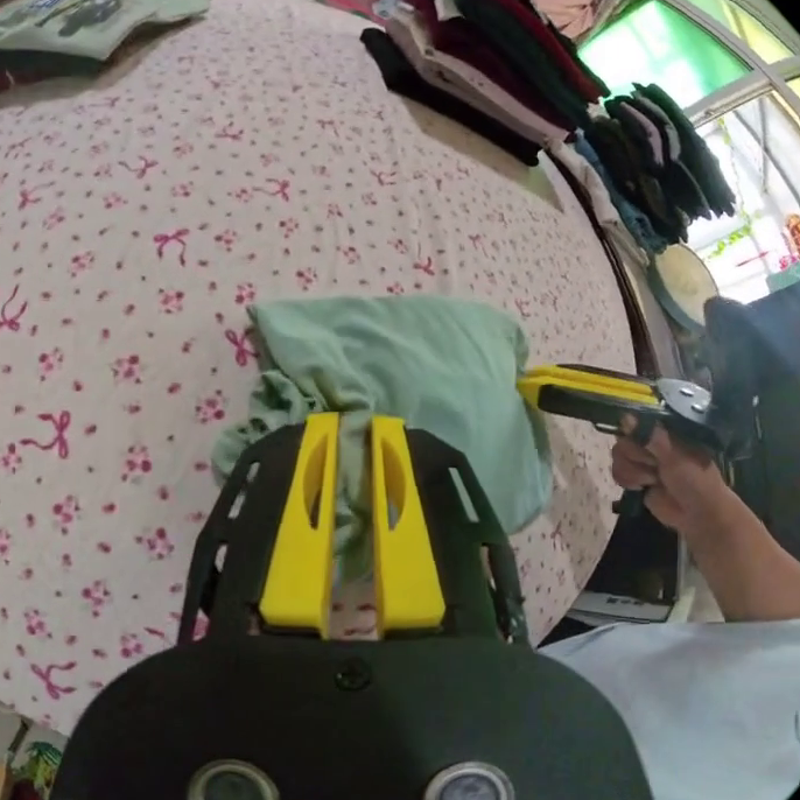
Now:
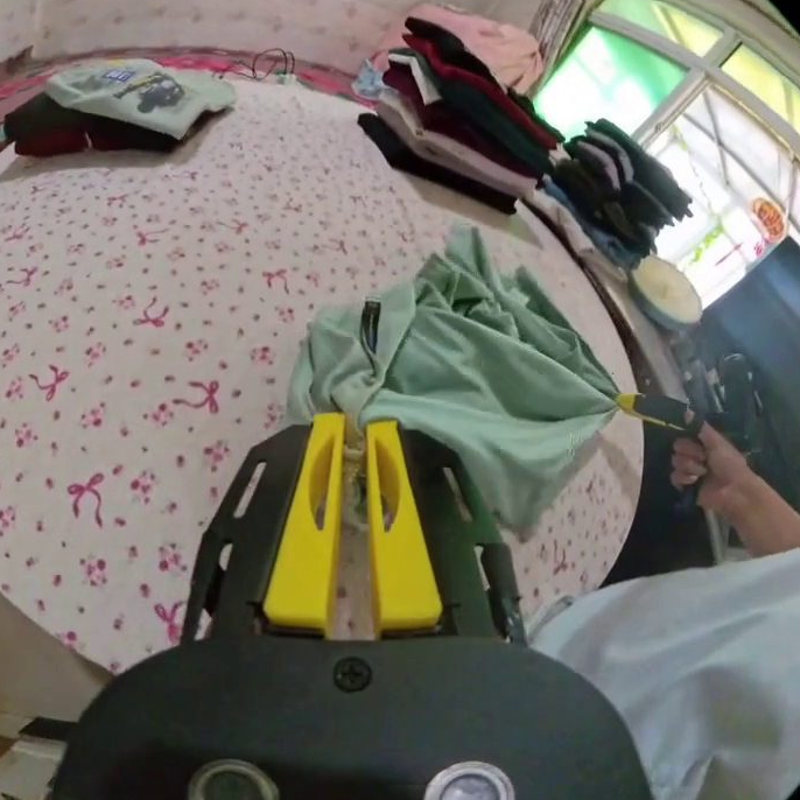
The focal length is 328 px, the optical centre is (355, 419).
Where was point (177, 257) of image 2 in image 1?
[56, 220]
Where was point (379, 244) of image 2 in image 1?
[341, 186]
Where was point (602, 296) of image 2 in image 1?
[618, 275]
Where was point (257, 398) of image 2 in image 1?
[117, 430]
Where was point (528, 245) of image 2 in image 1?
[546, 205]
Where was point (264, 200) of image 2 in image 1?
[192, 125]
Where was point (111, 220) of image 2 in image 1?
[1, 177]
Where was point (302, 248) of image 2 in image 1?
[223, 193]
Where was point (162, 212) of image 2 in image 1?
[58, 157]
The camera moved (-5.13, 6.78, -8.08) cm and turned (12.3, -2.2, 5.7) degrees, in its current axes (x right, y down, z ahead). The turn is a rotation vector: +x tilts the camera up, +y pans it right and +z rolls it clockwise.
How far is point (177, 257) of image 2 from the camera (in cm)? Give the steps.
In image 1: (56, 220)
Lens distortion: too large to triangulate
Estimated depth ≈ 26.2 cm
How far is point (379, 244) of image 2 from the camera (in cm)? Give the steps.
In image 1: (341, 186)
Lens distortion: too large to triangulate
Estimated depth ≈ 38.5 cm
